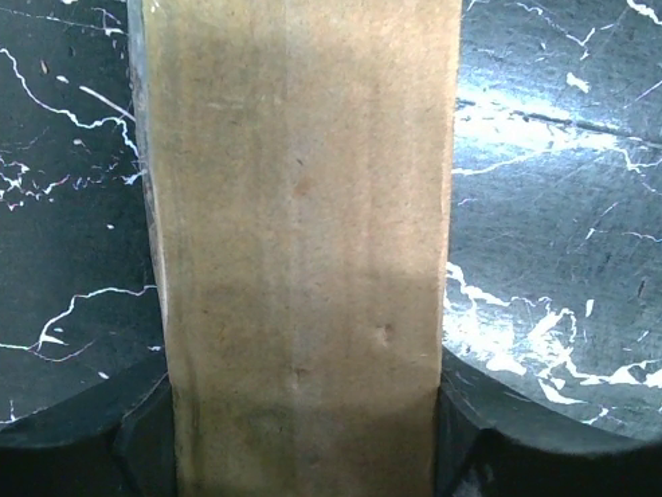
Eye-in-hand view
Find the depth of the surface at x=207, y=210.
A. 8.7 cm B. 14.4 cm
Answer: A.
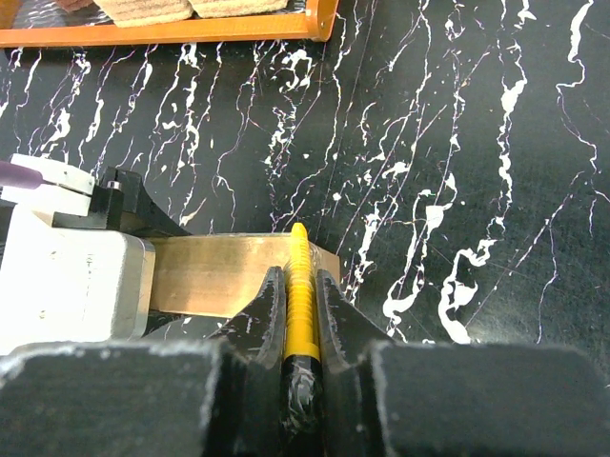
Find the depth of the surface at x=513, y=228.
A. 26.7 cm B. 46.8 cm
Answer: A.
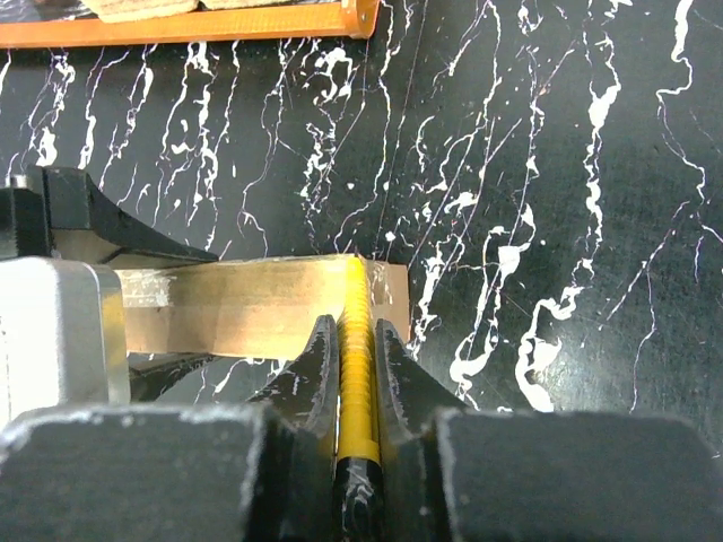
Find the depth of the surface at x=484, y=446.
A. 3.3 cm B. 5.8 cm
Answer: A.
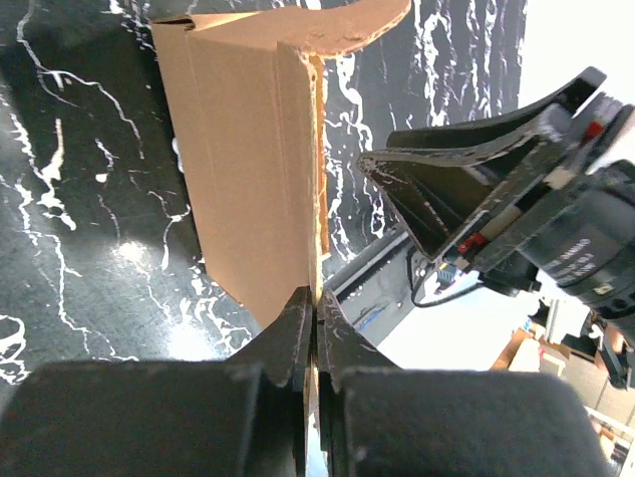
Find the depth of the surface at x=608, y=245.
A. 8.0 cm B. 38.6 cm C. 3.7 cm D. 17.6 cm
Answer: D.
